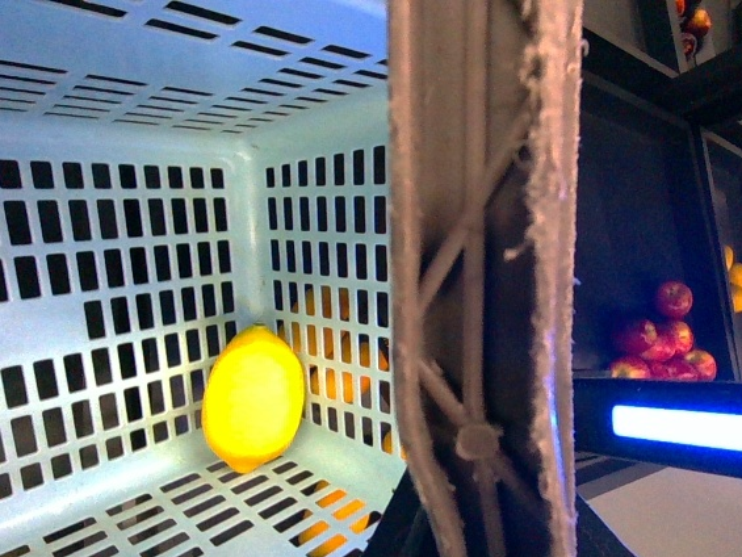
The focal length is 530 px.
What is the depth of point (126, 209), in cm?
29.7
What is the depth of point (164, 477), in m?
0.32
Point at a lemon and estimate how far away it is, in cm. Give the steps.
Location: (252, 407)
Endpoints: (214, 451), (292, 352)
Span in pixels = √((292 - 214)² + (451 - 352)²) = 126 px
True span ≈ 7.6 cm
Depth = focal length × true span / span in pixels = 530 × 7.6 / 126 = 32.0 cm
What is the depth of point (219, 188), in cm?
33.3
